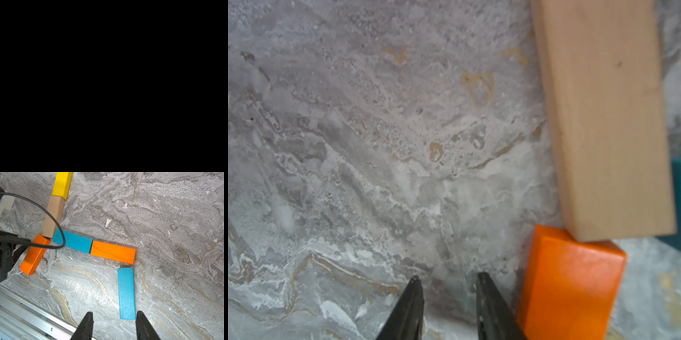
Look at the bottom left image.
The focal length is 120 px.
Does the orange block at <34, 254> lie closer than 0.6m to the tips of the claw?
Yes
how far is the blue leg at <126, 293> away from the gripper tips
Approximately 0.134m
